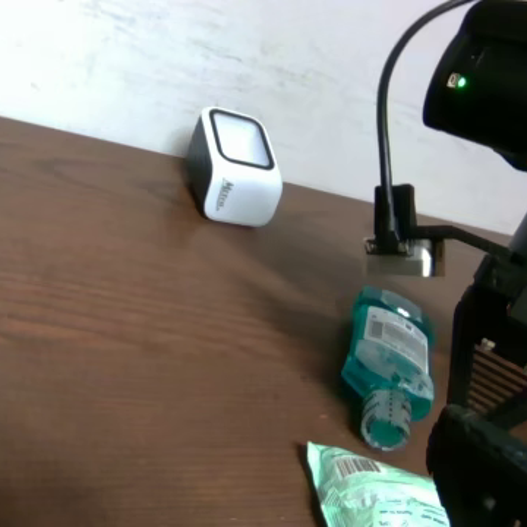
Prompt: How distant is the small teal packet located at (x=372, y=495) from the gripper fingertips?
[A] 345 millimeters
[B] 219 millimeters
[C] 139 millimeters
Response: [B] 219 millimeters

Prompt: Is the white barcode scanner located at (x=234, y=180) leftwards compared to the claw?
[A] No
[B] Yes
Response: [A] No

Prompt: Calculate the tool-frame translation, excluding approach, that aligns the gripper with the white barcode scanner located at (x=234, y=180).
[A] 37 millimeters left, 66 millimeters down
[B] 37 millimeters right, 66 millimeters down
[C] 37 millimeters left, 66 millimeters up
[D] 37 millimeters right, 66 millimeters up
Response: [B] 37 millimeters right, 66 millimeters down

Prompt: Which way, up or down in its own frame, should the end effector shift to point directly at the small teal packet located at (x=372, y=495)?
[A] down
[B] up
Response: [A] down

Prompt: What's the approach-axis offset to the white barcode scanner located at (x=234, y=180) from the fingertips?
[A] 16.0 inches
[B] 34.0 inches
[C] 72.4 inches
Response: [A] 16.0 inches

